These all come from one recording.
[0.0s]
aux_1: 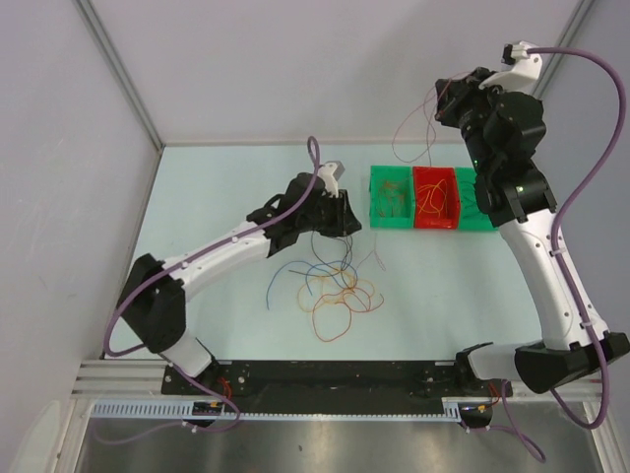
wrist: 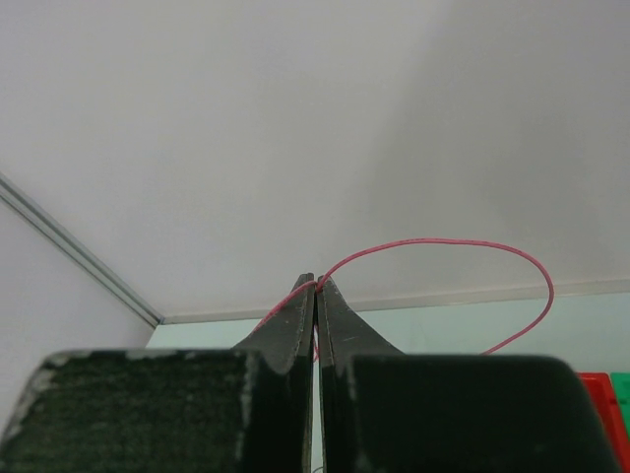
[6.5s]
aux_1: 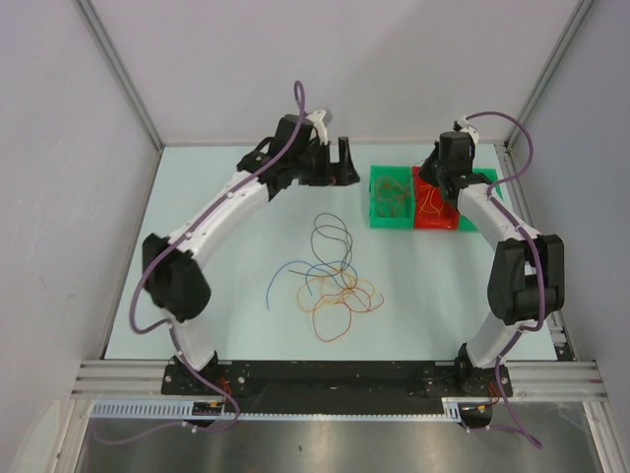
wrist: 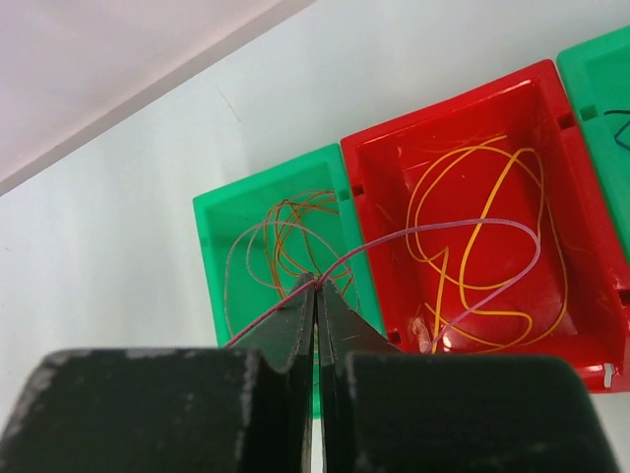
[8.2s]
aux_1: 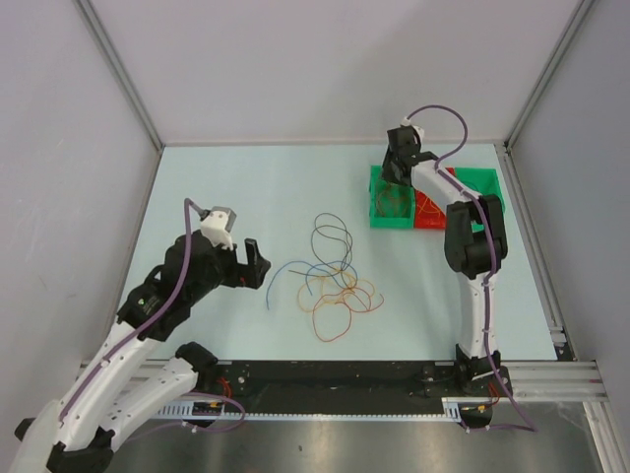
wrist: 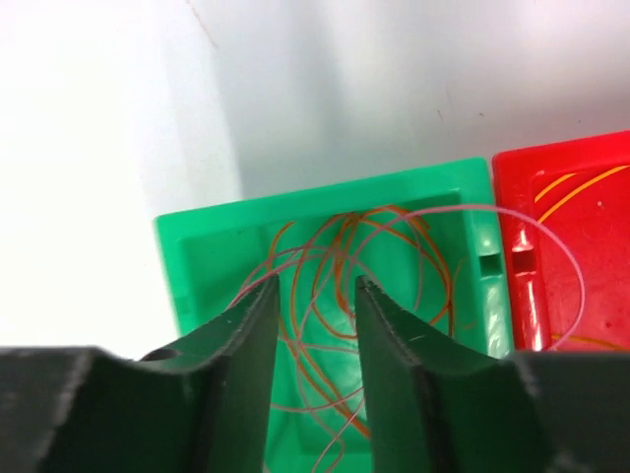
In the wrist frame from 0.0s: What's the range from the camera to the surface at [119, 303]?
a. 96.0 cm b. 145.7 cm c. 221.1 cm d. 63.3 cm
a
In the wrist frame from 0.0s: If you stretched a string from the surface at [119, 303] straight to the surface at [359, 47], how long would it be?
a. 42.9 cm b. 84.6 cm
b
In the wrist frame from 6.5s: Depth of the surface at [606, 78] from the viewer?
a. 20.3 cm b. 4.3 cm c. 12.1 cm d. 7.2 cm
a
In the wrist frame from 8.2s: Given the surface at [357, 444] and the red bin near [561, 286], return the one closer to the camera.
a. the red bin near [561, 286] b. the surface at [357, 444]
a
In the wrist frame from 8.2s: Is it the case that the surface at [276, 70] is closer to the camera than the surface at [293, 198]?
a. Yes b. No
b
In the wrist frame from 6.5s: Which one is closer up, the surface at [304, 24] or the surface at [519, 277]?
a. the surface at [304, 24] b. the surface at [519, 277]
b
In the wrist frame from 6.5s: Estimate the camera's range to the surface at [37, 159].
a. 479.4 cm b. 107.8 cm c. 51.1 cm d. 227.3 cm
c
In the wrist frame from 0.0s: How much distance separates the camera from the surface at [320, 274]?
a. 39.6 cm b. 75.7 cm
b
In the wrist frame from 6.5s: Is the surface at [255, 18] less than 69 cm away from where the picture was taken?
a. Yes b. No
a
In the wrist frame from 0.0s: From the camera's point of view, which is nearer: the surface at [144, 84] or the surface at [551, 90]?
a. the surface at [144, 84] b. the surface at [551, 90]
b
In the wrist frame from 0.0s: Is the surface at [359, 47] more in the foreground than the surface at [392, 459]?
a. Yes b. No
b
